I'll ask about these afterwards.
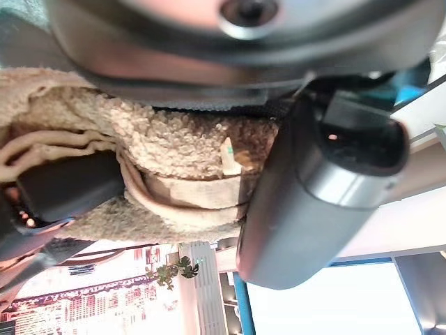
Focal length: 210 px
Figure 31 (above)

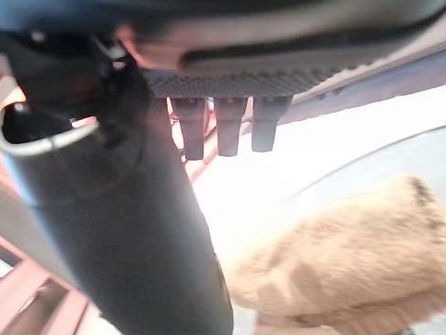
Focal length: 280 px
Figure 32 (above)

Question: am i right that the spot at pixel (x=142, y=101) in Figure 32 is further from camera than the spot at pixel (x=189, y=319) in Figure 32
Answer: No

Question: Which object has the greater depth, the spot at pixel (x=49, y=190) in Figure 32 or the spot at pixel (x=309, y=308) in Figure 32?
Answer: The spot at pixel (x=309, y=308) in Figure 32

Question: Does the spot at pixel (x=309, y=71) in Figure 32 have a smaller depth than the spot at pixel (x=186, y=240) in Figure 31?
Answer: Yes

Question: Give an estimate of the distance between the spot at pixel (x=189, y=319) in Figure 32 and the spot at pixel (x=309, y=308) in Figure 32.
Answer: Roughly 16.9 centimeters

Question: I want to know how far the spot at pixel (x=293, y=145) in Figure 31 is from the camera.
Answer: Roughly 6.4 centimeters

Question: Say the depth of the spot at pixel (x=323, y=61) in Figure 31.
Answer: Roughly 5.2 centimeters

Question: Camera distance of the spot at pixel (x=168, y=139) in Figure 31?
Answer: Roughly 7.0 centimeters

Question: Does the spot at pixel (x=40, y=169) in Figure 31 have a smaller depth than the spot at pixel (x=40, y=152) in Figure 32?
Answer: No

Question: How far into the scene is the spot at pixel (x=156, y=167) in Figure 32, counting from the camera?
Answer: Roughly 6.7 centimeters

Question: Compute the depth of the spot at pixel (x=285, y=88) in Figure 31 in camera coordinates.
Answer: Roughly 6.1 centimeters

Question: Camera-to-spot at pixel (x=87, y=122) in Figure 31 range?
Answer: Roughly 7.5 centimeters

